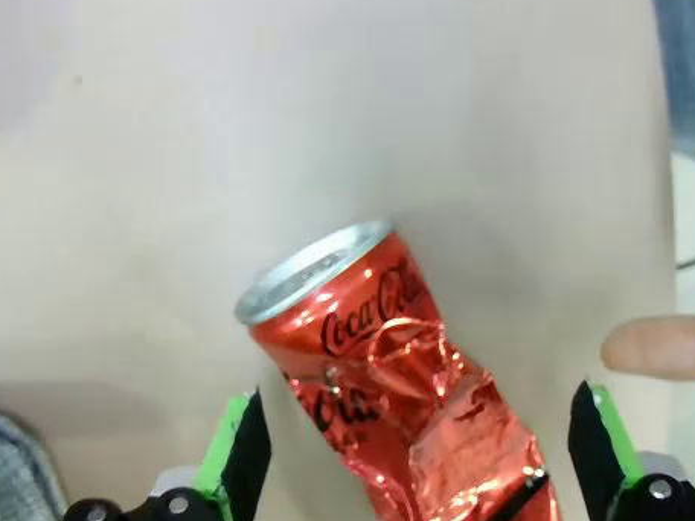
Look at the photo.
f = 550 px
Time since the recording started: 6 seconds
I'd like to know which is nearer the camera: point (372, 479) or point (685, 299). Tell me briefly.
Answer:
Point (372, 479) sits closer.
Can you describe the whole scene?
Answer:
A dented red can with a silver top and dark lettering rests on a plain, pale surface. Black and green gripper jaws reach in from the bottom of the view on either side of it. A fingertip pokes in from the right, and bits of blue-grey material show at the edges.
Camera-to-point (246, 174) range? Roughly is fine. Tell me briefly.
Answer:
It's 7 in away.
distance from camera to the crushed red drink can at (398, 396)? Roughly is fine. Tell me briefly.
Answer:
Its depth is about 5 in.
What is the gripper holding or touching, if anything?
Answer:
Nothing; its jaws are open.
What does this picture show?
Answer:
A crumpled red Coca-Cola can lies on a pale surface between the two open jaws of a gripper.
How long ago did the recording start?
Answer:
The recording started 6 seconds ago.
